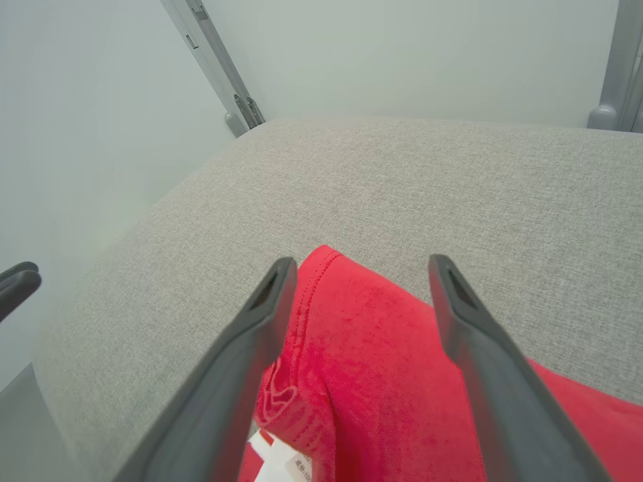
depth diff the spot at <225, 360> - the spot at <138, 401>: -0.209 metres
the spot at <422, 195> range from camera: 0.300 metres
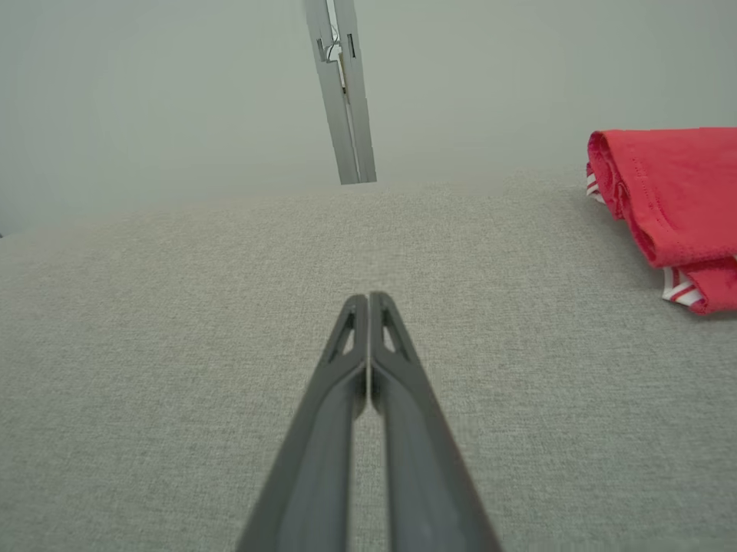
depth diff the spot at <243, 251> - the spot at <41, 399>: 0.104 metres
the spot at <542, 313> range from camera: 0.241 metres
